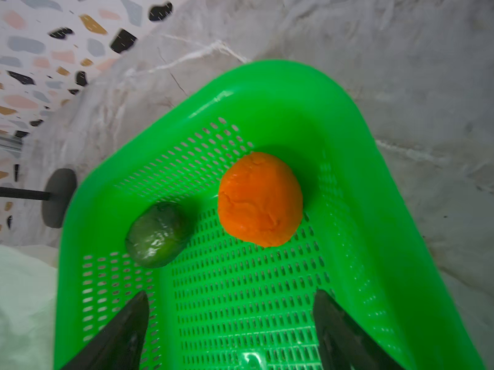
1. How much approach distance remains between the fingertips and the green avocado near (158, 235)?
Counting only the direction the gripper points, the green avocado near (158, 235) is ahead of the jaw tips by 9.5 cm.
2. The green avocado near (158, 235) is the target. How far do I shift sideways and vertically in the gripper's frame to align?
In the gripper frame, pointing the fingers straight at the green avocado near (158, 235) calls for a shift of 7.2 cm left and 4.3 cm down.
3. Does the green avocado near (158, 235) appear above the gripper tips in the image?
Yes.
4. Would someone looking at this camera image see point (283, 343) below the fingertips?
Yes.
